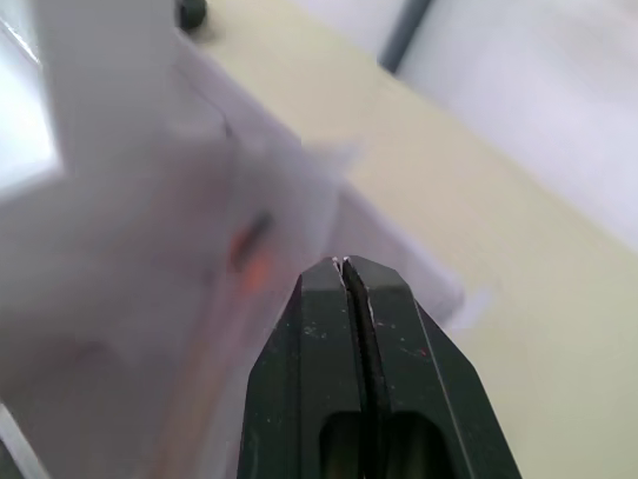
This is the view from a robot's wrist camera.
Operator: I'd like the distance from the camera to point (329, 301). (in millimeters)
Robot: I'd say 73 mm.
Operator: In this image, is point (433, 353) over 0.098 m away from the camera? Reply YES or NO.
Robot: NO.
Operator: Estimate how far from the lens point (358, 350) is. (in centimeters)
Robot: Depth: 6.8 cm.
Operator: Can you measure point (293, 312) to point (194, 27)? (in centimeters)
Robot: Close to 47.7 cm.
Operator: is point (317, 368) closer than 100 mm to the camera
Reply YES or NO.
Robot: YES.
